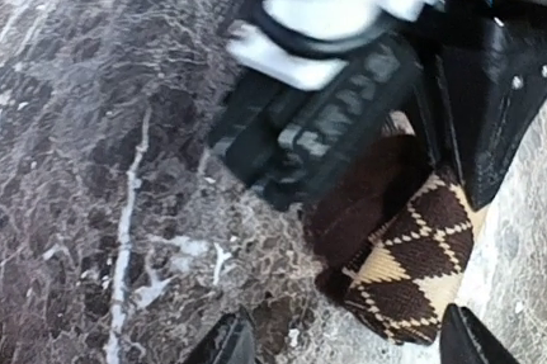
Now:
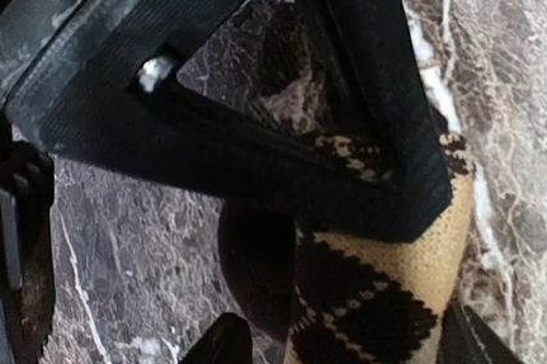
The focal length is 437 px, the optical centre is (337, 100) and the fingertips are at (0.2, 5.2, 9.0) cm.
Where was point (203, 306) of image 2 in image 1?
[278, 227]
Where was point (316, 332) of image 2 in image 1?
[429, 239]
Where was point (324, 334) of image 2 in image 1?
[434, 240]
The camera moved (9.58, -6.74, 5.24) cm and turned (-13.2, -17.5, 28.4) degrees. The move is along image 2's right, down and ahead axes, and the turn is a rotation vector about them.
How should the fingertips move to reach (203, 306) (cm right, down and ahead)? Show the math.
In image 1: (278, 227)
Lens distortion: significant, but it mostly cancels in the depth
Without the rotation = (278, 227) rotated by (13.2, 17.5, -28.4) degrees = (450, 108)
Parallax in x = 450 − 203 = 247 px
Pixels from centre = 450 − 337 = 113 px
Depth = (focal length × move right − pixels from centre × move ahead) / parallax = (437 × 9.58 − 113 × 5.24) / 247 = (4186.46 − 592.12) / 247 = 3594.34 / 247 = 14.6 cm
Right of the camera ≈ -5.0 cm
Down from the camera ≈ 7.7 cm
Offset = (right, down, depth) − fingertips = (-5.0, 7.7, 14.6) − (0.2, 5.2, 9.0) = (-5.2, 2.5, 5.6) cm
Between the fingers? no
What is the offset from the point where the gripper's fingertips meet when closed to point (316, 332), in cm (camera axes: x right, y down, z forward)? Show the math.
In image 1: (429, 239)
Lens distortion: significant, but it mostly cancels in the depth
Without the rotation = (429, 239) rotated by (13.2, 17.5, -28.4) degrees = (611, 48)
Parallax in x = 611 − 316 = 295 px
Pixels from centre = 611 − 337 = 274 px
Depth = (focal length × move right − pixels from centre × move ahead) / parallax = (437 × 9.58 − 274 × 5.24) / 295 = (4186.46 − 1435.76) / 295 = 2750.7 / 295 = 9.3 cm
Right of the camera ≈ -0.5 cm
Down from the camera ≈ 5.5 cm
Offset = (right, down, depth) − fingertips = (-0.5, 5.5, 9.3) − (0.2, 5.2, 9.0) = (-0.7, 0.3, 0.3) cm
Between the fingers? yes
